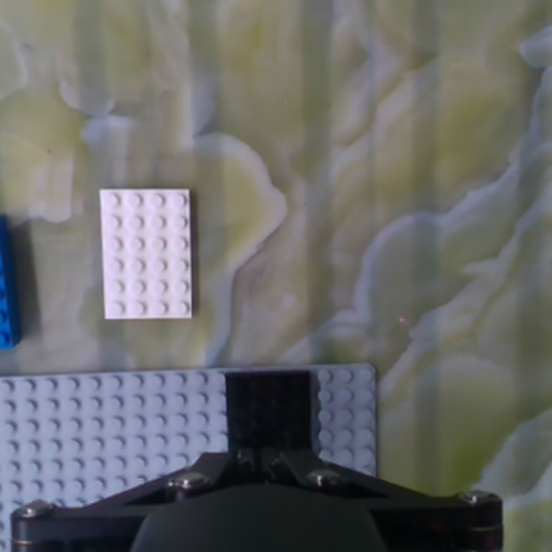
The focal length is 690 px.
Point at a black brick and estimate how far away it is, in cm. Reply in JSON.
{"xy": [269, 407], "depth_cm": 25.8}
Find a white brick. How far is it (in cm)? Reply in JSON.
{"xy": [146, 252], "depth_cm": 25.3}
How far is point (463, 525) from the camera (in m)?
0.12
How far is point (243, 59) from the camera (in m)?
0.25
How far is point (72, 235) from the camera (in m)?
0.26
